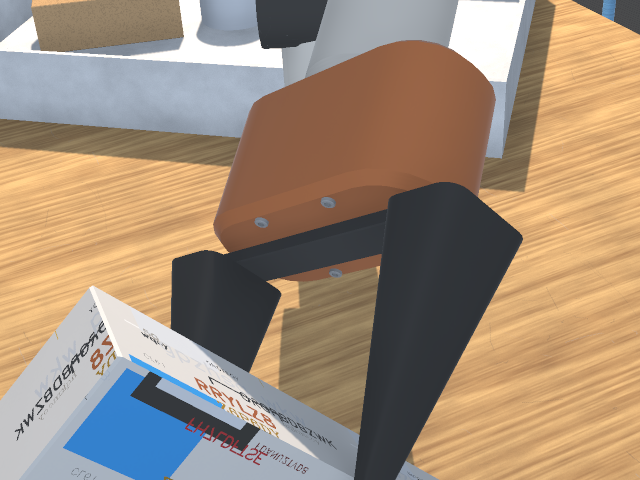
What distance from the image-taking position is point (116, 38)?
1150 millimetres

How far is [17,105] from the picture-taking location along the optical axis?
101.2cm

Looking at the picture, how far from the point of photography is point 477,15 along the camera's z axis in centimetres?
117.1

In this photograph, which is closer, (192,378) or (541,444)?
(192,378)

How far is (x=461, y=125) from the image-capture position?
1.114ft

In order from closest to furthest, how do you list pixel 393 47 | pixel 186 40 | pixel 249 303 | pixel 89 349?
pixel 89 349 < pixel 393 47 < pixel 249 303 < pixel 186 40

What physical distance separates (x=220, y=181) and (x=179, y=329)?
533 mm

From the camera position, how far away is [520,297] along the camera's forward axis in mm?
745

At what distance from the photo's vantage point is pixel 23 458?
0.25 meters

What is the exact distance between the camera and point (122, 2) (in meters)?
1.13

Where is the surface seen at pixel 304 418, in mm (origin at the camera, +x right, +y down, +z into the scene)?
(-5, 54, 307)

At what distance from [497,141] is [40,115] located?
1.477 feet

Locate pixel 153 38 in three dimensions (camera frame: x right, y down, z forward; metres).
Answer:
(-0.189, -0.229, 1.158)

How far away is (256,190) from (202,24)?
86.8 cm

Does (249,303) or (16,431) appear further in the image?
(249,303)

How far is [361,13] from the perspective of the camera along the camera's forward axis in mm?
381

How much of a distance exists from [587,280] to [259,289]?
42.8 centimetres

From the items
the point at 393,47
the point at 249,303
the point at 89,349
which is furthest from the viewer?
the point at 249,303

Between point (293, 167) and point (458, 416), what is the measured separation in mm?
338

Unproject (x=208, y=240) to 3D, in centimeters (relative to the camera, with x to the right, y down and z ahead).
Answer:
(-9.1, 0.0, 82.7)

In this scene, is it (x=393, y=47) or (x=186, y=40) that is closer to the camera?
(x=393, y=47)

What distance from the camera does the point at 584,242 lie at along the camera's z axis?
0.80 meters

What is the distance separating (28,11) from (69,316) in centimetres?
104.4
